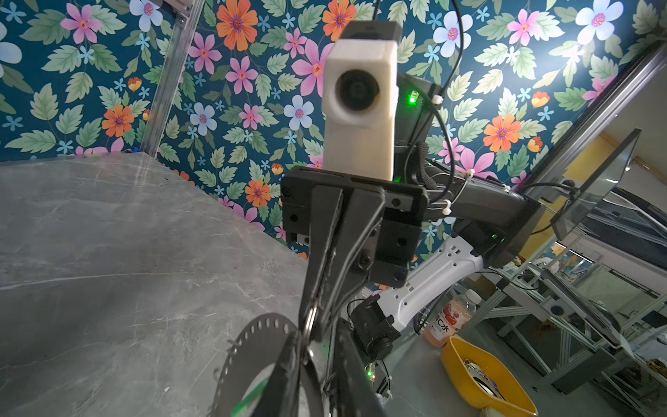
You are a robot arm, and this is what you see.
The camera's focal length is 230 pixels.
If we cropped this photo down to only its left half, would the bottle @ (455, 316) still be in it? No.
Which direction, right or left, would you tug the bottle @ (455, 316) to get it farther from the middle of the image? Right.
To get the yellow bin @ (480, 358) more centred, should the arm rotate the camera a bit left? No.
